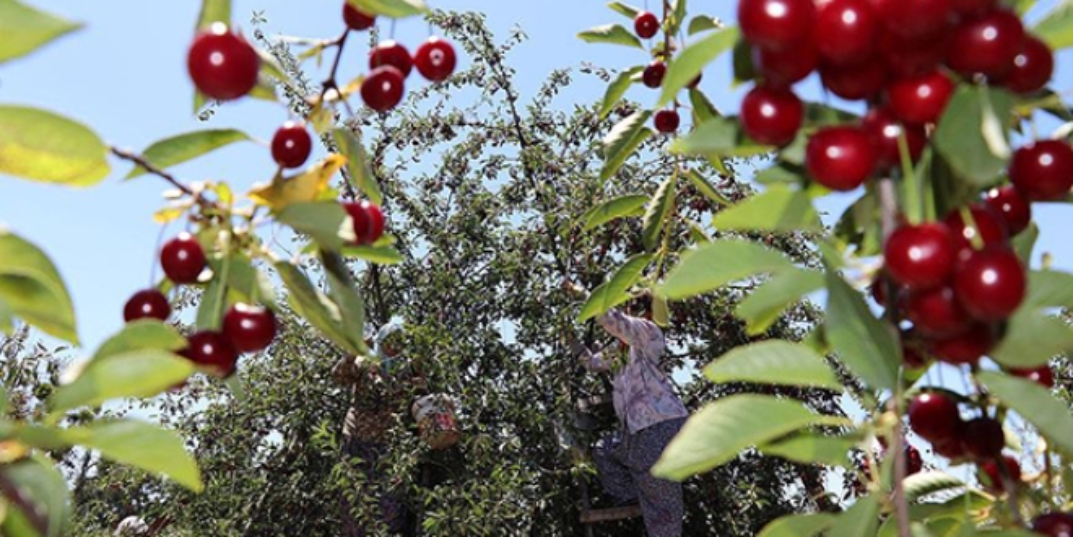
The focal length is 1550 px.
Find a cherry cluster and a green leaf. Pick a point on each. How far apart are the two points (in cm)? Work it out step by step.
Cherry cluster: pixel (657, 72), depth ≈ 94.3 cm
Green leaf: pixel (732, 432), depth ≈ 55.9 cm
Gap across the image ≈ 17.8 cm
Depth gap = 94.3 − 55.9 = 38.4 cm
Total distance = √(gap across the image² + depth gap²) = √(17.8² + 38.4²) = 42.3 cm
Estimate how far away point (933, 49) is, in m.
0.547
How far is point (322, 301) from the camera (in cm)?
66.7
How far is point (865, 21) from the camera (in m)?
0.542
